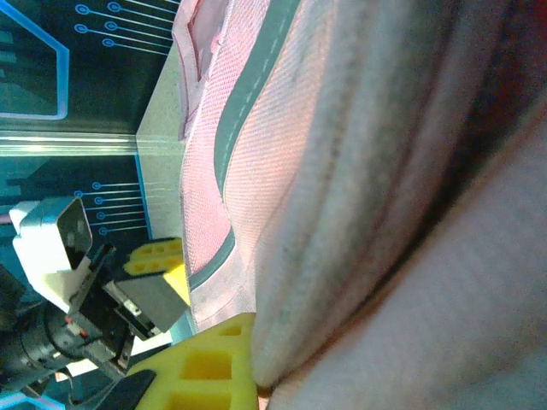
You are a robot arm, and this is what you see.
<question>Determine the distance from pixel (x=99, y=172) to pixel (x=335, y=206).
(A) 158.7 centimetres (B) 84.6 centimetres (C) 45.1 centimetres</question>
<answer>(B) 84.6 centimetres</answer>
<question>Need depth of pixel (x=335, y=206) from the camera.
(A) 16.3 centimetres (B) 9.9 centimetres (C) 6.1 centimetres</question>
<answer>(C) 6.1 centimetres</answer>
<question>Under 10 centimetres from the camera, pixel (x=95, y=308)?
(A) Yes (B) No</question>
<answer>(B) No</answer>
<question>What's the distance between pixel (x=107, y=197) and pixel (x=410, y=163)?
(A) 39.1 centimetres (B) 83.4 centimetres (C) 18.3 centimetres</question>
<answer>(B) 83.4 centimetres</answer>
